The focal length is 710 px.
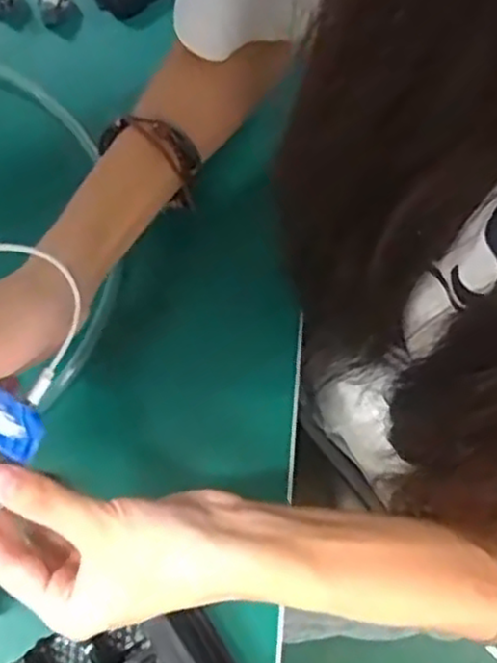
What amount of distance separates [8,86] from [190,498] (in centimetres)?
34.4

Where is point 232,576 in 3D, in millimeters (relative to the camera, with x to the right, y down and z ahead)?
(-8, 104, 311)

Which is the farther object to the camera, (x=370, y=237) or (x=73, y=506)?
(x=370, y=237)

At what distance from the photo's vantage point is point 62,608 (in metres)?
0.317

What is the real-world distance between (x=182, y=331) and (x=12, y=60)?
250 millimetres

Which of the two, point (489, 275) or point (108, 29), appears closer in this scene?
point (489, 275)

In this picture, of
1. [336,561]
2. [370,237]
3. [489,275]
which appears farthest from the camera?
[370,237]

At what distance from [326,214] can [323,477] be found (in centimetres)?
22.8

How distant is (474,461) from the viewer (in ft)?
1.152

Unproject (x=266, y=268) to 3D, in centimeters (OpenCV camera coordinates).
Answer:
(1.1, -4.2, 47.1)

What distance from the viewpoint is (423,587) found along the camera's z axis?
12.70 inches

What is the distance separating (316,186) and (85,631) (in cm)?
27.2

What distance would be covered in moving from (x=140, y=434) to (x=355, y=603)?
17.7 cm

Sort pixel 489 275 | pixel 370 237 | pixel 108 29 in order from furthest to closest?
pixel 108 29 > pixel 370 237 > pixel 489 275

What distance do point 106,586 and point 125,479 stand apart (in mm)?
123

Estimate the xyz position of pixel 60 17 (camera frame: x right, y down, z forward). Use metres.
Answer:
(-0.143, -0.237, 0.516)

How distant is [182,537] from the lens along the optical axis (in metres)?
0.310

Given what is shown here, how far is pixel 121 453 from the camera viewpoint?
43.8 centimetres

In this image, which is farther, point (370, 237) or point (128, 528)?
point (370, 237)

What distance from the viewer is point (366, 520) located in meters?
0.344

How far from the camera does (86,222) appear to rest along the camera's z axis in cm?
35.9

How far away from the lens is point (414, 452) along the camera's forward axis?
1.251ft

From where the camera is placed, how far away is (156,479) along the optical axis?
439 millimetres
